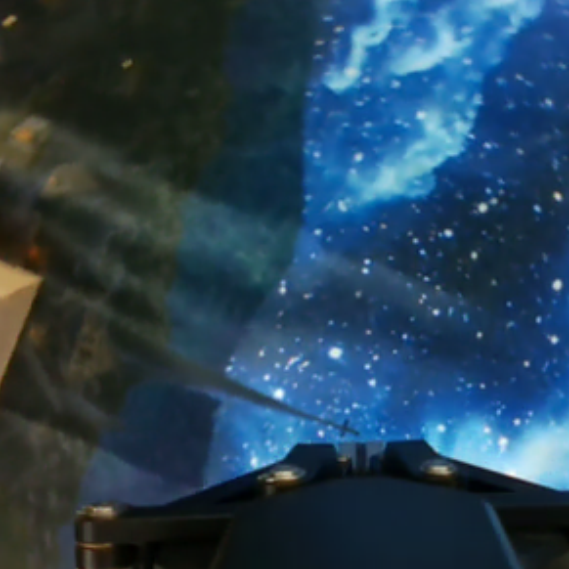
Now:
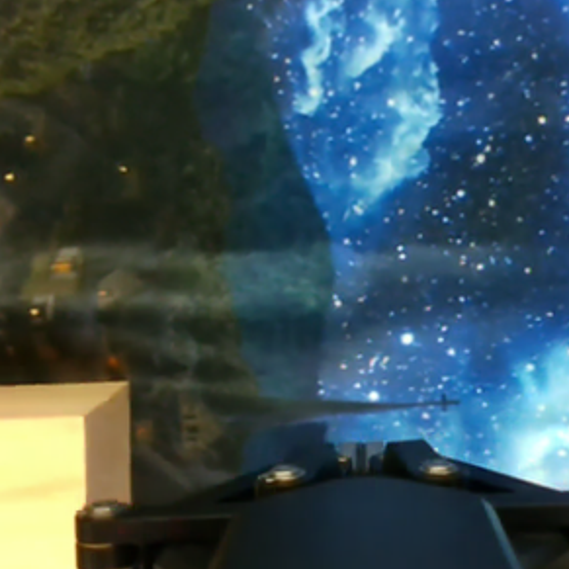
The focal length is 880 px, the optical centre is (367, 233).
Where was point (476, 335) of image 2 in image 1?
[403, 376]
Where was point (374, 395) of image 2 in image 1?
[279, 394]
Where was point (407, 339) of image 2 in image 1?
[335, 353]
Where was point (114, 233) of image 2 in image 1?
[90, 124]
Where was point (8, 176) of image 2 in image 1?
[8, 20]
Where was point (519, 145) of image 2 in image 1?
[525, 211]
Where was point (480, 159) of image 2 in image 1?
[481, 208]
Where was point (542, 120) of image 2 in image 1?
[558, 196]
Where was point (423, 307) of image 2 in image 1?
[364, 329]
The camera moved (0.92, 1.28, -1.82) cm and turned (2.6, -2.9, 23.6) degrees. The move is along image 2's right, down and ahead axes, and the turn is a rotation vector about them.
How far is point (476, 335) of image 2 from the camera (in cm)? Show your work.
Same point in image 1: (403, 376)
Lens distortion: small
Without the rotation = (403, 376) rotated by (-2.6, 2.9, -23.6) degrees = (510, 381)
Shift in y = 381 - 335 = 46 px
Pixels from centre = 381 - 233 = 148 px
Depth = (focal length * move down - pixels from centre * move ahead) / shift = (880 * 1.28 - 148 * (-1.82)) / 46 = (1126.4 - (-269.36)) / 46 = 1395.76 / 46 = 30.3 cm
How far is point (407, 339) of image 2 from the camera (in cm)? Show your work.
Same point in image 1: (335, 353)
Lens distortion: small
Without the rotation = (335, 353) rotated by (-2.6, 2.9, -23.6) degrees = (438, 387)
Shift in y = 387 - 339 = 48 px
Pixels from centre = 387 - 233 = 154 px
Depth = (focal length * move down - pixels from centre * move ahead) / shift = (880 * 1.28 - 154 * (-1.82)) / 48 = (1126.4 - (-280.28)) / 48 = 1406.68 / 48 = 29.3 cm
